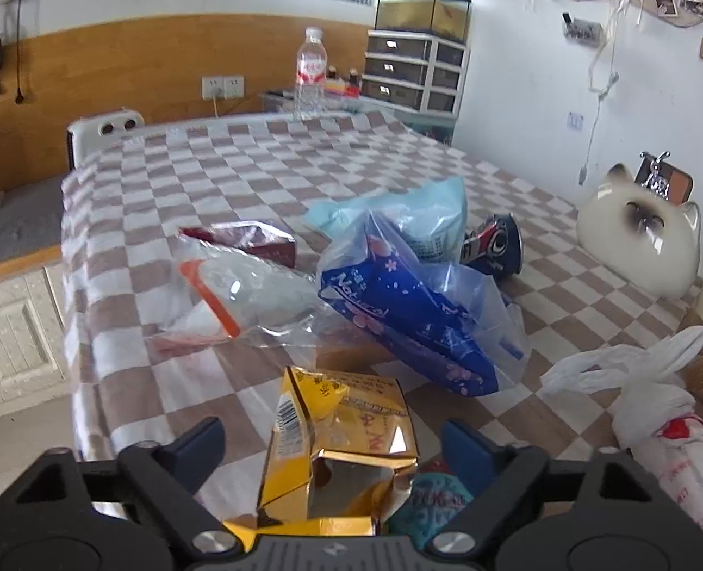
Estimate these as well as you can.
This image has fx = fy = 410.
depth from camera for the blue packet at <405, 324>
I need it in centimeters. The blue packet at <405, 324> sits about 21.3 centimetres away.
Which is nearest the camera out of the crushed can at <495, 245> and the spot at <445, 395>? The spot at <445, 395> is closer.
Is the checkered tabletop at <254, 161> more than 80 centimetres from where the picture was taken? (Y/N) N
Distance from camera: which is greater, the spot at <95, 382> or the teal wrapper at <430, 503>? The spot at <95, 382>, by depth.
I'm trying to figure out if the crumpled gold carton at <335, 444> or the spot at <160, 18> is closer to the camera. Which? It looks like the crumpled gold carton at <335, 444> is nearer.
